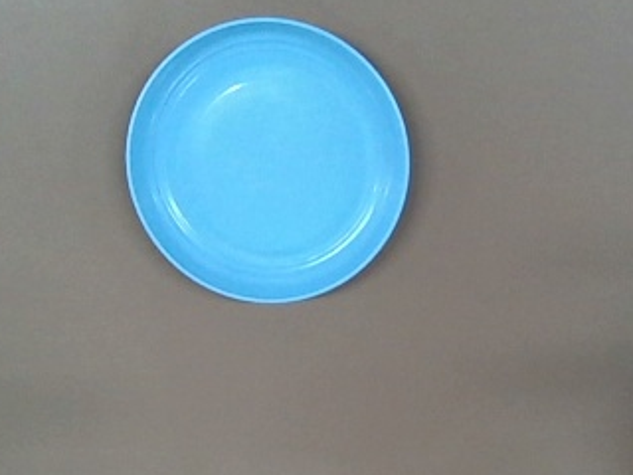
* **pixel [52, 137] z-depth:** 56.9 cm.
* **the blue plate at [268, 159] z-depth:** 55.6 cm.
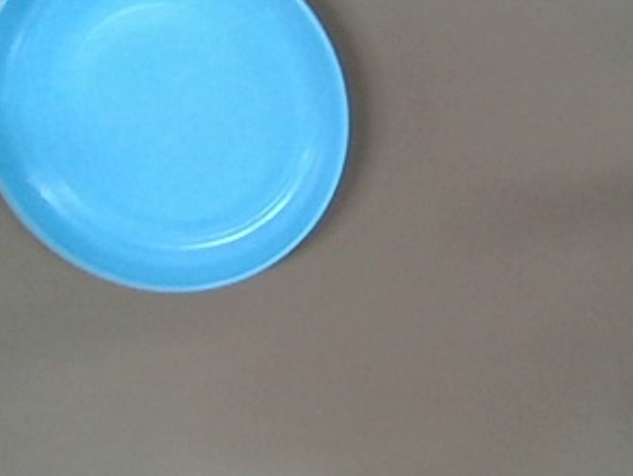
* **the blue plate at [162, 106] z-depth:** 45.7 cm.
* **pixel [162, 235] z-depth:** 48.4 cm.
